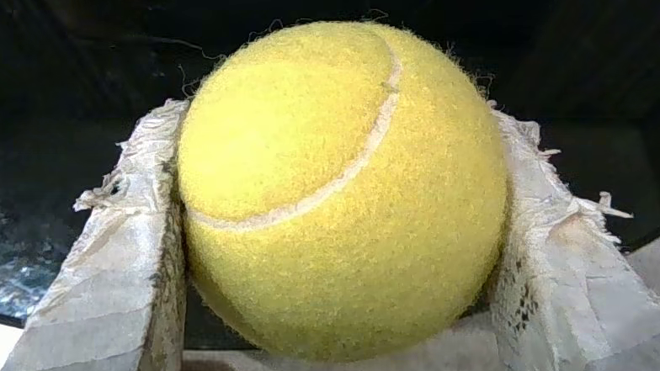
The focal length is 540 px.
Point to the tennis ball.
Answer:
(337, 188)

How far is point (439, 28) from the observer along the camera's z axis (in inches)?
12.23

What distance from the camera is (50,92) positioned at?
0.29 metres

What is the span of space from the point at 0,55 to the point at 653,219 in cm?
36.2

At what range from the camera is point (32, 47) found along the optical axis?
11.67 inches

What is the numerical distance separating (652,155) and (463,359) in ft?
1.43

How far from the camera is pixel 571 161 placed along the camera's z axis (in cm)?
28.7

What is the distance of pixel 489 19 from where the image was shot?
12.33 inches

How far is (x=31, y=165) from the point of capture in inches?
10.73

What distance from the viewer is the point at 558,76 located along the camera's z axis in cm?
30.3

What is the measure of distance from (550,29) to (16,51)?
1.012ft

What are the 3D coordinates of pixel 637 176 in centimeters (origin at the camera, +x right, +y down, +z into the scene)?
(15.4, -0.5, 28.5)

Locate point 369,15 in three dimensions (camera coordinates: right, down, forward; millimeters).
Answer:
(22, -99, 312)

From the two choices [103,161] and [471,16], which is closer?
[103,161]

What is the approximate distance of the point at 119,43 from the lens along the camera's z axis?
300mm

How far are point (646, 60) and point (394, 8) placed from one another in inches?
5.55
